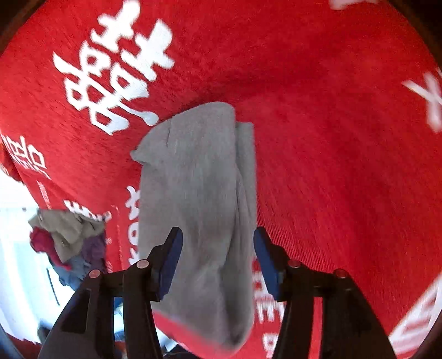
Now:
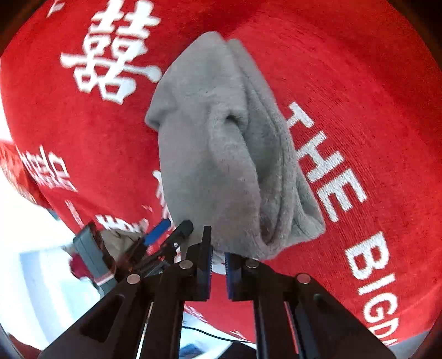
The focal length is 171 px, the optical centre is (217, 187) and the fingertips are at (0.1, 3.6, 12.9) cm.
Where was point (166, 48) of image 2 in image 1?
[171, 100]
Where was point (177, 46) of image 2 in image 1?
[184, 101]
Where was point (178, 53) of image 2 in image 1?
[183, 107]
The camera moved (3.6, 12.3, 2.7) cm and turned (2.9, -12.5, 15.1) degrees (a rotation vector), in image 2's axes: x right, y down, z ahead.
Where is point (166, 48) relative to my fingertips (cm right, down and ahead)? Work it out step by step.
Match in image 1: (171, 100)
Lens distortion: too large to triangulate
Estimated depth ≈ 19.0 cm
Right of the camera ≈ -7.9 cm
Down from the camera ≈ -21.3 cm
Offset = (right, down, depth) - fingertips = (-7.9, -21.3, 19.0) - (0.1, 3.6, 12.9) = (-8.0, -24.9, 6.1) cm
If I closed now, would that point be between the fingertips? no
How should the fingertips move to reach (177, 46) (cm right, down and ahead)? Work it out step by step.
Match in image 1: (184, 101)
Lens distortion: too large to triangulate
Estimated depth ≈ 19.1 cm
Right of the camera ≈ -6.2 cm
Down from the camera ≈ -21.6 cm
Offset = (right, down, depth) - fingertips = (-6.2, -21.6, 19.1) - (0.1, 3.6, 12.9) = (-6.3, -25.2, 6.2) cm
If I closed now, would that point be between the fingertips? no
